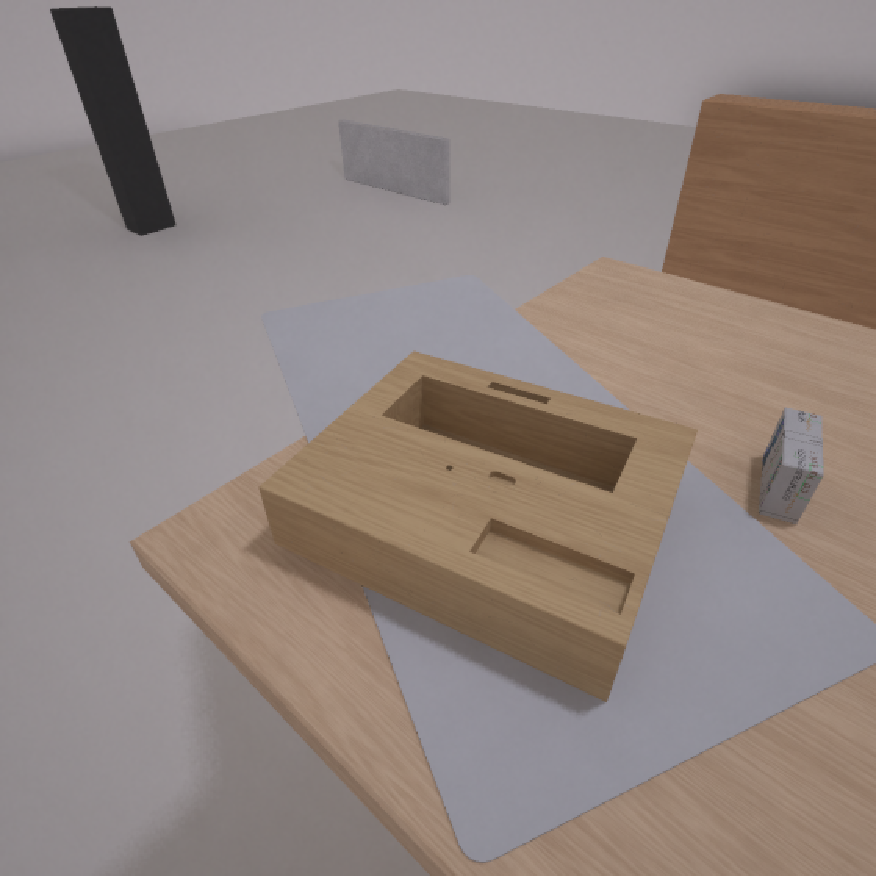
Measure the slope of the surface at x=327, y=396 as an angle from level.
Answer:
0 deg
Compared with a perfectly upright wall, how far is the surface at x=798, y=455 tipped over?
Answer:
90 deg
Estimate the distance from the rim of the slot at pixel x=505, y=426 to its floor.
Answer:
4.2 cm
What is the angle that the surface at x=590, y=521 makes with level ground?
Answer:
0 deg
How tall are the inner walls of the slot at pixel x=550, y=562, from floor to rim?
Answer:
0.9 cm
